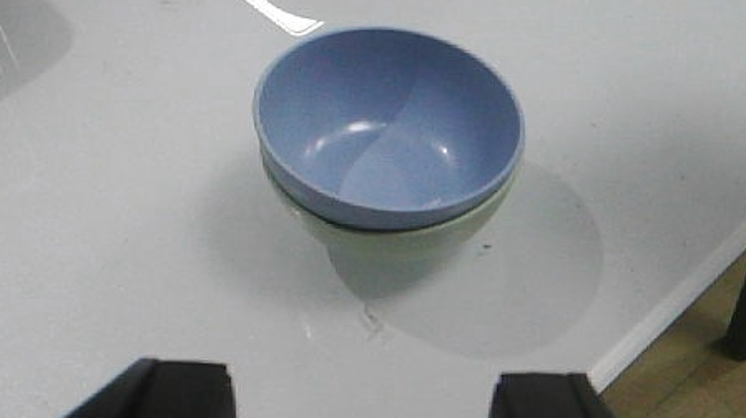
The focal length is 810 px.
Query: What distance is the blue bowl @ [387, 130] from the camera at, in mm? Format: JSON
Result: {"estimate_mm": 458}
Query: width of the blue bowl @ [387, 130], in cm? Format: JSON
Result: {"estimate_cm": 13.0}
